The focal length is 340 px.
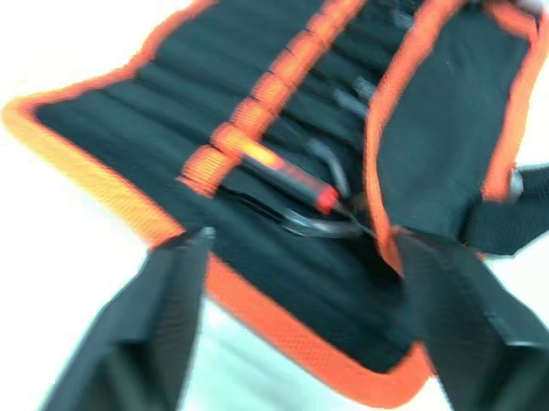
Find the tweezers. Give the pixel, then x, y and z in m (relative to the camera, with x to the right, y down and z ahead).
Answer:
(319, 227), at (0.015, 0.007, 0.113)

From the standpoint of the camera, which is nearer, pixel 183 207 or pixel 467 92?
pixel 183 207

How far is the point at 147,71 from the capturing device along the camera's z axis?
0.472ft

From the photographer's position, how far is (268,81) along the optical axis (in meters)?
0.141

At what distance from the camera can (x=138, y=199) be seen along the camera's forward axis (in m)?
0.103

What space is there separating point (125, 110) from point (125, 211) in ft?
0.158

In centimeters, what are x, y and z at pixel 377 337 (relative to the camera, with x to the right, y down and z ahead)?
(3.0, 3.8, 9.7)

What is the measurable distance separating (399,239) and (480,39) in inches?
5.19

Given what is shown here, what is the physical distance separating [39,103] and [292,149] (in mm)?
92

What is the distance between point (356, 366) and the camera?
3.64 inches

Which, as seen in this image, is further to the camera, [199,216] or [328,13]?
[328,13]

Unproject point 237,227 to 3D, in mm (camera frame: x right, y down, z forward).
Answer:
(-12, 7, 111)

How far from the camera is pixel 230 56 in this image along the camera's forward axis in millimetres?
149

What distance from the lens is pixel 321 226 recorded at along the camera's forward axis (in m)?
0.113

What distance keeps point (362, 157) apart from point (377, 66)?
47 mm

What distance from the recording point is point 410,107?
13.6 centimetres

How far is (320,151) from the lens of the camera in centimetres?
12.7
